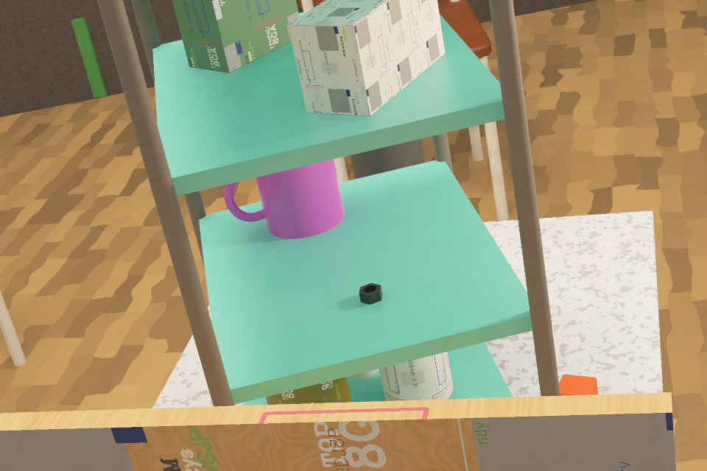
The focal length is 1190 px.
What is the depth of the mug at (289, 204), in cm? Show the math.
True span ~ 10.9 cm
Opposite edges: (237, 217), (340, 193)
Span in pixels = sqrt((340 - 237)**2 + (217 - 193)**2) = 106 px
Distance = focal length * true span / span in pixels = 1190 * 10.9 / 106 = 122.4 cm
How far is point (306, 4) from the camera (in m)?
3.069
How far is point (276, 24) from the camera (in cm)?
113.2
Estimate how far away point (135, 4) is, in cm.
119.2
